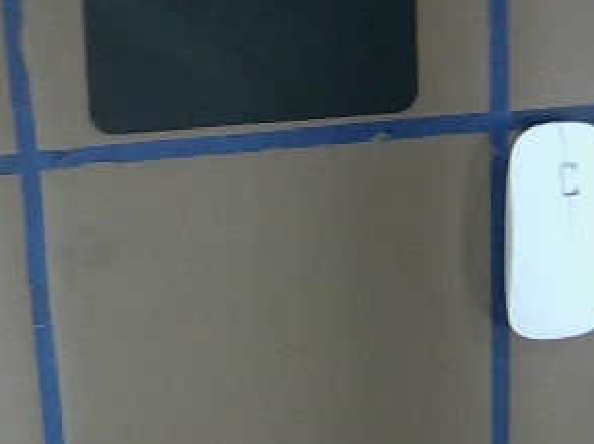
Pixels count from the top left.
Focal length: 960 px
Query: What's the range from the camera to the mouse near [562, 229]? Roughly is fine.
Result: 51 centimetres
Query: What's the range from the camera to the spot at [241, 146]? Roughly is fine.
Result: 48 centimetres
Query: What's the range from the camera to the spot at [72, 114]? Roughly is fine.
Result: 46 centimetres
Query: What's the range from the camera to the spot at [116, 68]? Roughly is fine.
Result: 46 centimetres
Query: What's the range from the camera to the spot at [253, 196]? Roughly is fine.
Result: 49 centimetres
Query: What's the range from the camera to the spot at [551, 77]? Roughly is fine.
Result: 50 centimetres
